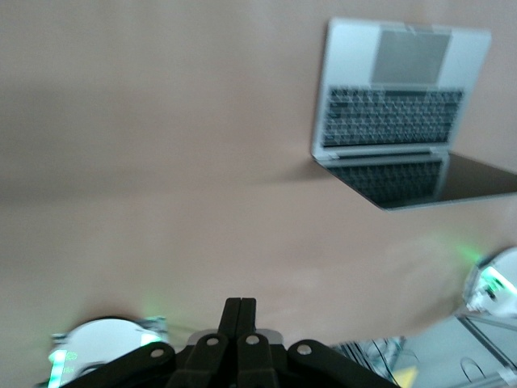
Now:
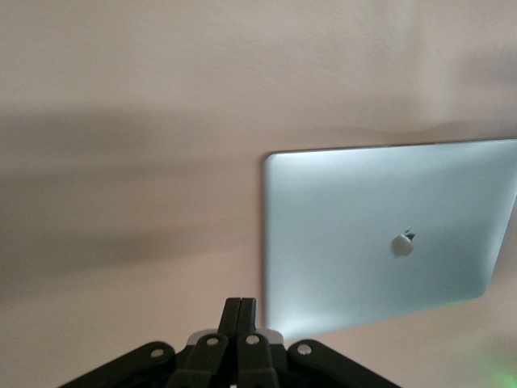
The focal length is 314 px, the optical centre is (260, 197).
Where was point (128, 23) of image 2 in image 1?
out of view
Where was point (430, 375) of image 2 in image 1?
[411, 212]
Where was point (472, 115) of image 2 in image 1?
[460, 11]
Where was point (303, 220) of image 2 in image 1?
[347, 72]
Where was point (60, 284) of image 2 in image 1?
[205, 94]
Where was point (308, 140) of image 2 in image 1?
[357, 16]
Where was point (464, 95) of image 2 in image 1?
out of view
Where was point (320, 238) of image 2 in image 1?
[355, 87]
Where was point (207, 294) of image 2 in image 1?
[284, 117]
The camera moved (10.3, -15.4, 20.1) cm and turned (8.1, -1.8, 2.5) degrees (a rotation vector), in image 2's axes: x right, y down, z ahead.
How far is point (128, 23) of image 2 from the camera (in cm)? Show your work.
Match in image 1: out of view, so can't triangulate
Depth by eye: about 21.7 cm
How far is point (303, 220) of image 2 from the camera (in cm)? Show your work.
Match in image 1: (347, 72)
Lens distortion: small
With the camera's turn undone = (347, 72) rotated by (-8.1, 1.8, -2.5) degrees = (349, 116)
Shift in y = 116 - 220 = -104 px
Pixels from centre = 116 - 197 = -81 px
Depth = (focal length * move down - pixels from centre * move ahead) / shift = (314 * (-15.4) - (-81) * 20.1) / (-104) = (-4835.6 - (-1628.1)) / (-104) = -3207.5 / (-104) = 30.8 cm
